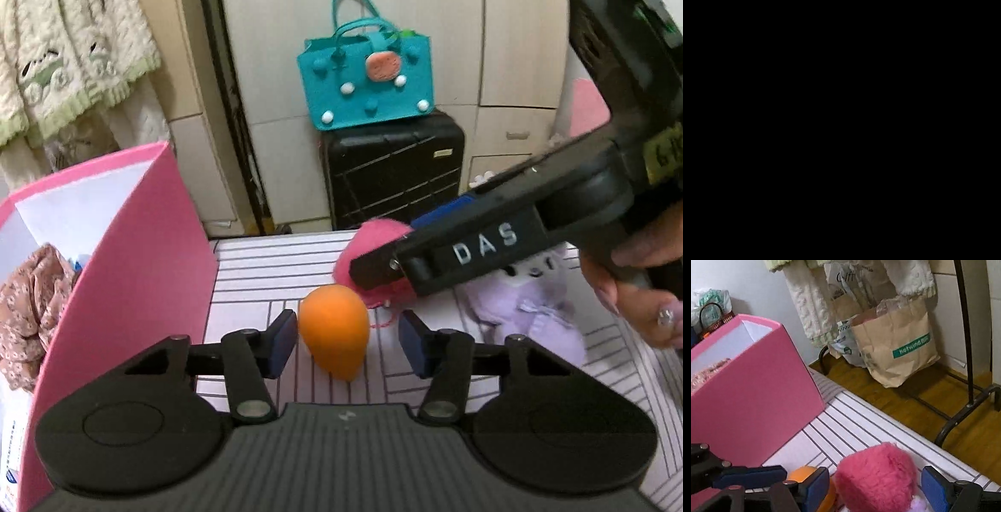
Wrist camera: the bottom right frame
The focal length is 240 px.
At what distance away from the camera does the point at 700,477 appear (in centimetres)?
13.8

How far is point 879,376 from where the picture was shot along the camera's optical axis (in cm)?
105.9

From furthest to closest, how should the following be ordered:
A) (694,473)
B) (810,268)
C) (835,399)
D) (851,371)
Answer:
(851,371)
(810,268)
(835,399)
(694,473)

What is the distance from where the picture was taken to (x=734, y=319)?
1.186 feet

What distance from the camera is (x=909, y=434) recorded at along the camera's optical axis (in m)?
0.208

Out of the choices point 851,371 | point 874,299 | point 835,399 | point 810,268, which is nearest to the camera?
point 835,399

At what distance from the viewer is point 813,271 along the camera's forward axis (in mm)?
796

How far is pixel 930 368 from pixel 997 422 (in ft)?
1.664

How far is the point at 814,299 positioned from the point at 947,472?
79.0 centimetres

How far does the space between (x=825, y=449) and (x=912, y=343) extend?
0.822m

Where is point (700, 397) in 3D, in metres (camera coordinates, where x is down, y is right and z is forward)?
(0.006, -0.127, 0.187)

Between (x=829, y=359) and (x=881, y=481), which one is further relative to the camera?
(x=829, y=359)

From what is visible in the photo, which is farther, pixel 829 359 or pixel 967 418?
pixel 829 359

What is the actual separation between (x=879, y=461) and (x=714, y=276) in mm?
1363

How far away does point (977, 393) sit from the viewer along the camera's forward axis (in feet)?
3.425

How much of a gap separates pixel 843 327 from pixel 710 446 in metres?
0.966

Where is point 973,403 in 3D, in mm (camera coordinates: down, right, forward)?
(53, 451, 787)

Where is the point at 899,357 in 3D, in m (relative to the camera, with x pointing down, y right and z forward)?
(-0.119, 0.211, 0.967)

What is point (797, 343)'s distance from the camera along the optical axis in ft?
4.900

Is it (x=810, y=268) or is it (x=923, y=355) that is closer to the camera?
(x=810, y=268)

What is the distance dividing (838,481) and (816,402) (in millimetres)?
120

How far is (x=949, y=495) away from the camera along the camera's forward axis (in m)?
0.089

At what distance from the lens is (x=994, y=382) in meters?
0.878
